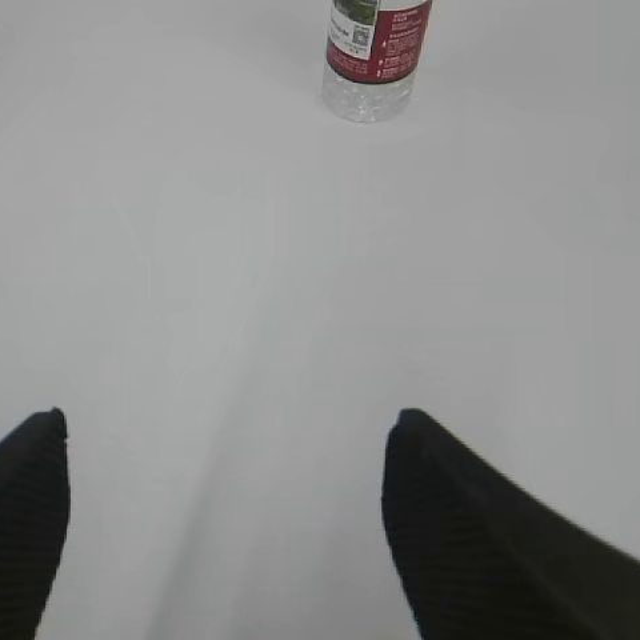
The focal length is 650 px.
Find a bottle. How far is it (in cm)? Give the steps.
Pixel: (376, 39)
Edge pixels: (327, 52), (416, 64)
Size in pixels = √((416 − 327)² + (64 − 52)²) = 90 px
Actual size ≈ 5.9 cm
Depth = focal length × actual size ÷ size in pixels = 650 × 5.9 ÷ 90 = 42.6 cm
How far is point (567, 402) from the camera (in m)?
0.35
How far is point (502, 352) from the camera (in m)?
0.37
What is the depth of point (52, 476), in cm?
10.7
